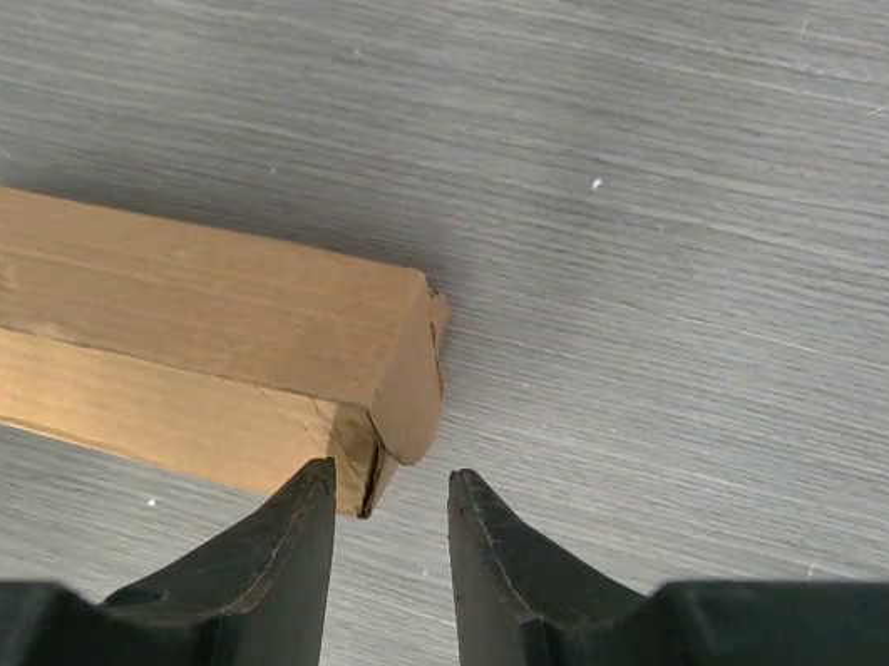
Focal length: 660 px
Exercise: find the lateral displacement from the fingertips to the cardboard at column 228, row 358. Use centimeters. Tell me briefly.

About 3 centimeters to the left.

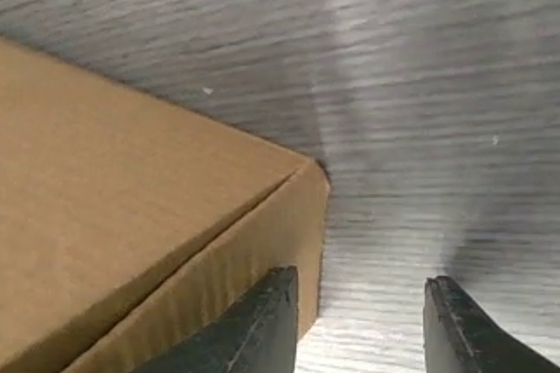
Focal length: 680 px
Exercise: find the lateral displacement from the fingertips to the cardboard at column 30, row 222. Use centimeters. Tell me briefly.

About 6 centimeters to the left.

